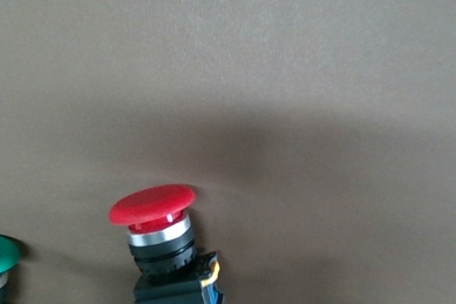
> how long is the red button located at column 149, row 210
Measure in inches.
1.5
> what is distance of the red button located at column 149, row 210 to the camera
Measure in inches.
7.5
